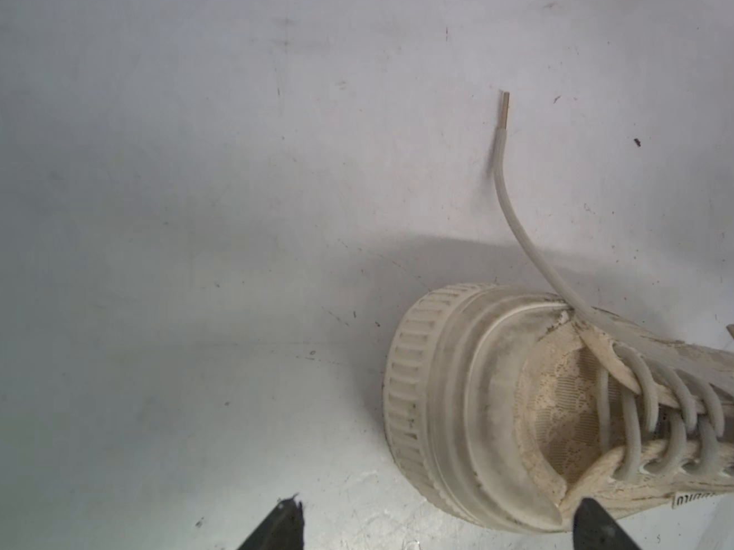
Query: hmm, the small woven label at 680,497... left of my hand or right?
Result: right
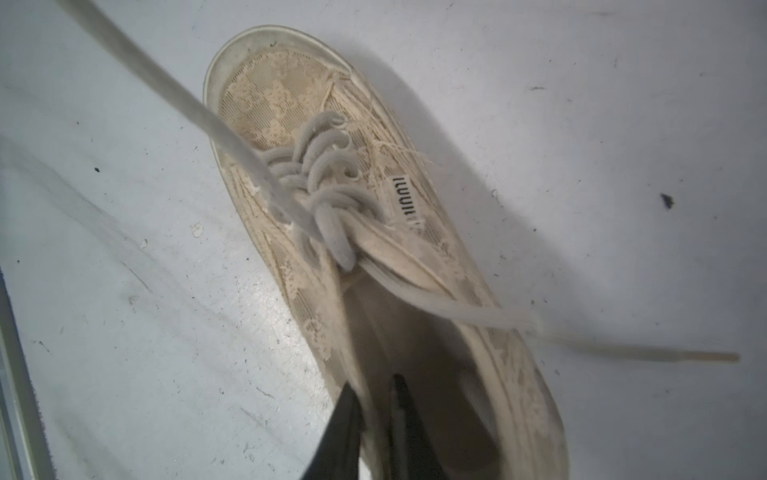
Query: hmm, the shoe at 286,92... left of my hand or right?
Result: left
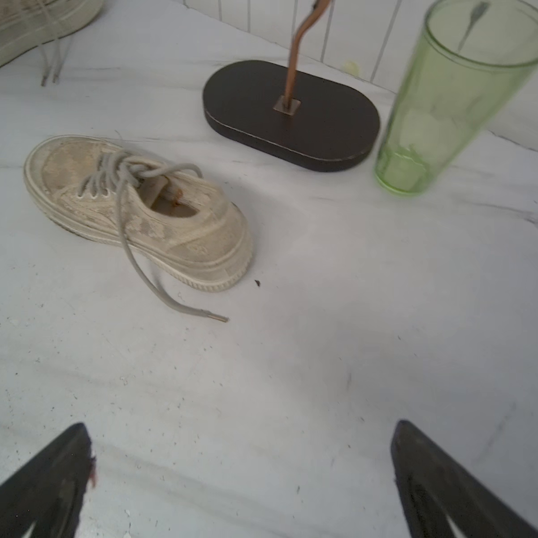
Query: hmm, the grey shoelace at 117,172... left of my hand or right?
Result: left
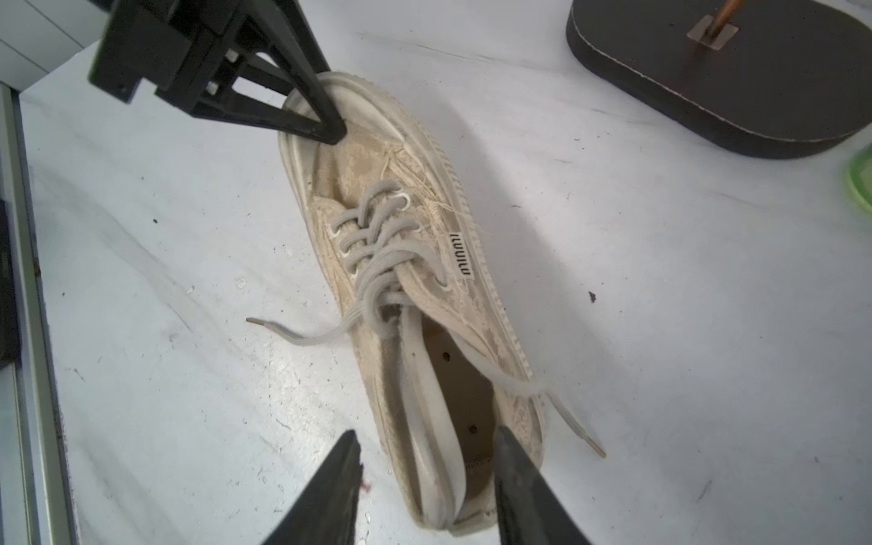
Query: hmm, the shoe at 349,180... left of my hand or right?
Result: left
